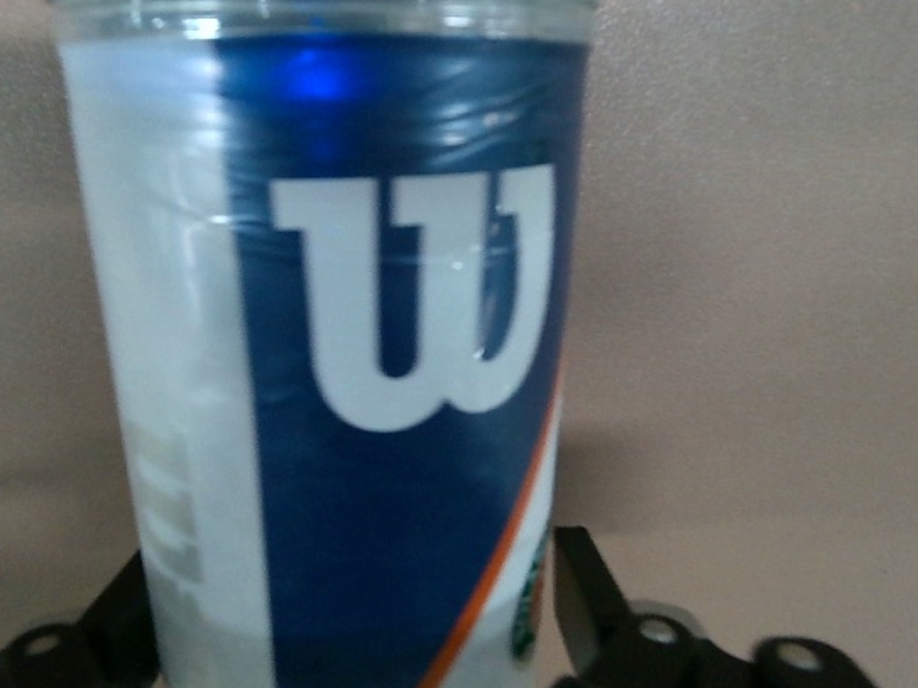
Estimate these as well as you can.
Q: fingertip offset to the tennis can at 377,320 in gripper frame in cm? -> right 0.5; up 6.6; back 6.8
